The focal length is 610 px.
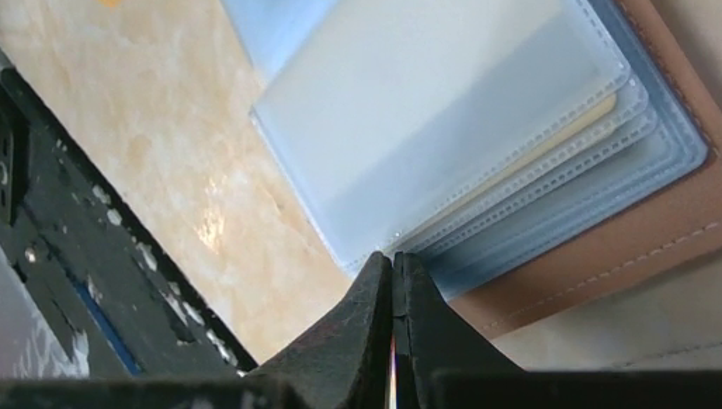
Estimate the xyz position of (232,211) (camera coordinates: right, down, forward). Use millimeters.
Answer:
(-45, 2, 219)

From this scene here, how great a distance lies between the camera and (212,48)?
0.686 ft

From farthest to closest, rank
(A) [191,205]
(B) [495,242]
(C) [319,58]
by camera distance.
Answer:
(A) [191,205] > (C) [319,58] > (B) [495,242]

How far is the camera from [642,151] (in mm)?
103

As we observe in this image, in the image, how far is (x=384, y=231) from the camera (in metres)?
0.15

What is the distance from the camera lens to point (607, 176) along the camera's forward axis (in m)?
0.11

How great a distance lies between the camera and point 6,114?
1.129 feet

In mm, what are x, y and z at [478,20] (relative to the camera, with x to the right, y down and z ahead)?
(23, -36, 116)

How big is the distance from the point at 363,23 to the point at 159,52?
12.5 cm

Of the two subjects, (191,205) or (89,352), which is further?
(89,352)

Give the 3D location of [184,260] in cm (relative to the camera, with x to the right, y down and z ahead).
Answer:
(-7.0, 2.2, 25.1)

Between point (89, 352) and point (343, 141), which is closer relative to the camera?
point (343, 141)

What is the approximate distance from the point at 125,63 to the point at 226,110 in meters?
0.07

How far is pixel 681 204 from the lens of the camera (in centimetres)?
10.3

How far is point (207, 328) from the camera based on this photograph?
0.25 meters

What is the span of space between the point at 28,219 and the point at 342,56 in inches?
11.27

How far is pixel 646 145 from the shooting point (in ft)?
0.34

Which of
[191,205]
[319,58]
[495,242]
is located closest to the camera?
[495,242]

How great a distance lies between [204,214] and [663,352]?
0.552ft

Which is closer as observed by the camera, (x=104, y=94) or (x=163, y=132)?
(x=163, y=132)

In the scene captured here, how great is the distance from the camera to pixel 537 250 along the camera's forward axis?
12.4 cm

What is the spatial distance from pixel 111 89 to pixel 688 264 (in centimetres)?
24.1

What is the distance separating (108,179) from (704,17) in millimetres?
259
